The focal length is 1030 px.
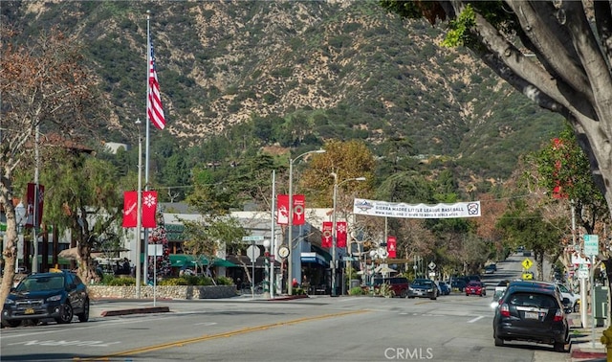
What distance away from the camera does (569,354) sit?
26203 mm

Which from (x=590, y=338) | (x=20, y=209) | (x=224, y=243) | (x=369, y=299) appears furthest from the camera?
(x=224, y=243)

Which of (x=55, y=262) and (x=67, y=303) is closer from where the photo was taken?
(x=67, y=303)

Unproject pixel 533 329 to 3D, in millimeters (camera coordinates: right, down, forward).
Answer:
(5819, 3810, 26516)

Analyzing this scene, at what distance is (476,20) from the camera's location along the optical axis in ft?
50.6

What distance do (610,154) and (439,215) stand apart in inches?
2231

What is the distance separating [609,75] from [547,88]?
1.02 metres

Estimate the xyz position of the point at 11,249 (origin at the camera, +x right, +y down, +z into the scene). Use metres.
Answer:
(-9.79, 2.28, 34.47)

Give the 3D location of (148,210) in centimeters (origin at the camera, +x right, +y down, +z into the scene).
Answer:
(-769, 143, 5059)

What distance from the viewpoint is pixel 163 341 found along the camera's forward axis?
23.6m

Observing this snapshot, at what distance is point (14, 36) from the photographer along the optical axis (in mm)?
36062

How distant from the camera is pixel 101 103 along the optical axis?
3662 centimetres

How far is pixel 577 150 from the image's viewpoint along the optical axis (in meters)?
38.0

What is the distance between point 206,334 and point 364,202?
48138 mm

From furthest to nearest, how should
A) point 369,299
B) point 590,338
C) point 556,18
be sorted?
point 369,299 > point 590,338 > point 556,18

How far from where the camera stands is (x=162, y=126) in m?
51.7

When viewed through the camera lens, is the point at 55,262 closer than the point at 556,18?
No

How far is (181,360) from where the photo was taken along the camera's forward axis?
1902 cm

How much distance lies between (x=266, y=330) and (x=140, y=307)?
45.8 feet

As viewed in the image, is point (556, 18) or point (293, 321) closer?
point (556, 18)

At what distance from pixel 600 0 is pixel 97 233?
50085 mm

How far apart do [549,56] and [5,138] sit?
95.4 ft

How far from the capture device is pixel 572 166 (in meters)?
38.5
